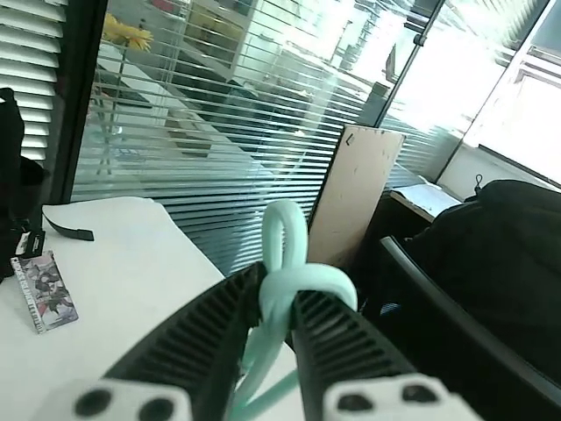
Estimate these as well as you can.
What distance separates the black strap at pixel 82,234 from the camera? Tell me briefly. Its depth is about 26.3 inches.
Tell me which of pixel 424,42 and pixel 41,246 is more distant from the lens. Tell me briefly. Pixel 424,42, I'd say.
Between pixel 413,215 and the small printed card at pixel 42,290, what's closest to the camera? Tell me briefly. The small printed card at pixel 42,290 is nearer.
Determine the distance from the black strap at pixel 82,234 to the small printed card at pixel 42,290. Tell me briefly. 6.9 inches or so.
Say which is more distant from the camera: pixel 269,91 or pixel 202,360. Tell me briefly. Pixel 269,91 is the farther one.
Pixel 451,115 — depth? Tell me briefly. 73.3 inches from the camera.
